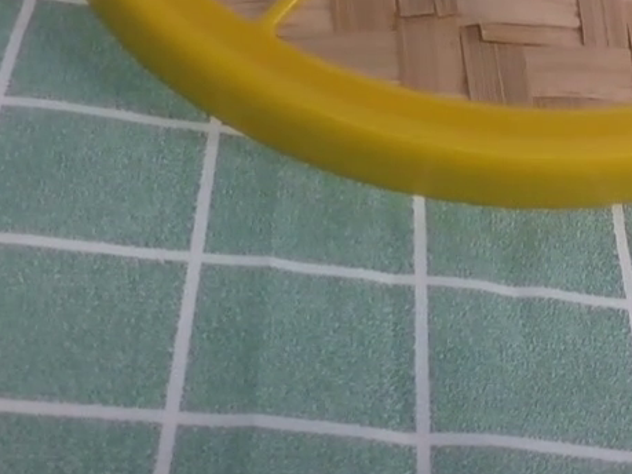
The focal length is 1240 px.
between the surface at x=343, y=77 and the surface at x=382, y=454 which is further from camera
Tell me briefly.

The surface at x=343, y=77 is the more distant one.

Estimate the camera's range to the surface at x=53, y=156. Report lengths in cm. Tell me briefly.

The depth is 27.9 centimeters.

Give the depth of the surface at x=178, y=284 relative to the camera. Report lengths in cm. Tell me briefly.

Roughly 26.0 centimeters.

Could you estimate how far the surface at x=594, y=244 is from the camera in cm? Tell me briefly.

The depth is 28.4 centimeters.

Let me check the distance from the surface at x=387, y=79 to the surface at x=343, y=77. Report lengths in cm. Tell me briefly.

Close to 1.0 centimeters.

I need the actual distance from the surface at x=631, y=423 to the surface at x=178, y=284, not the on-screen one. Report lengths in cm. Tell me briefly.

Close to 9.7 centimeters.

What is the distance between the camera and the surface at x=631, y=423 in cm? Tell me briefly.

I'd estimate 25.2 centimeters.

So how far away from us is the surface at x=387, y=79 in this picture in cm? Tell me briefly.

28.4 centimeters, roughly.

